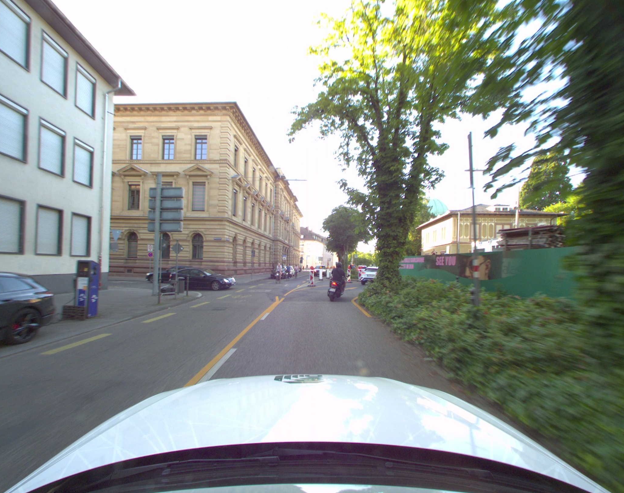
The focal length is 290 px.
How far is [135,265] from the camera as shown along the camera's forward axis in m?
27.0

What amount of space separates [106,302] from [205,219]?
16.9 meters

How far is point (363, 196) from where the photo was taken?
12.8 metres

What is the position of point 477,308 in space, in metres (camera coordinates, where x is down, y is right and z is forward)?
(1.21, 3.18, 5.87)

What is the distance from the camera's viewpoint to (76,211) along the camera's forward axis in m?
13.4

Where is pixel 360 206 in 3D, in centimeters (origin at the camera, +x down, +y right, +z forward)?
(-154, 189, 1202)

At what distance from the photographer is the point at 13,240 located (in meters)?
10.4

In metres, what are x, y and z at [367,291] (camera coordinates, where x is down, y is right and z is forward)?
(1.73, 2.08, 11.47)

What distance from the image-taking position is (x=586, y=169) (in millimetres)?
2667

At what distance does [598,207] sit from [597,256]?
417mm

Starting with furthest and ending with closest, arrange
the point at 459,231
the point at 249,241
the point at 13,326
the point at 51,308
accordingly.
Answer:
the point at 459,231 → the point at 249,241 → the point at 51,308 → the point at 13,326

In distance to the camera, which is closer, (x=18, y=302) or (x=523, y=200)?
(x=523, y=200)

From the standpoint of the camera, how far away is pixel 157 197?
14.0 m

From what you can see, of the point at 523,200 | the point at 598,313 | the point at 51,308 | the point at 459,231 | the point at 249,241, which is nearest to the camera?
the point at 598,313

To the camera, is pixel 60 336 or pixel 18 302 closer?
pixel 18 302

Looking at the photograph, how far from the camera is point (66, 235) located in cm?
1277

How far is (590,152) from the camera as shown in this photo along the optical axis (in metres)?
2.60

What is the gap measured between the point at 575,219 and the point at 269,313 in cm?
790

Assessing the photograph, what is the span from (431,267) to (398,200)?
178 inches

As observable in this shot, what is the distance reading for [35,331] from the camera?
5.79 meters

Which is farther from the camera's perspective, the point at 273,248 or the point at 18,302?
the point at 273,248

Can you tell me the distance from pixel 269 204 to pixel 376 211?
33036 millimetres

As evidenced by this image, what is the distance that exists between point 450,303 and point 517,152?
4.58m
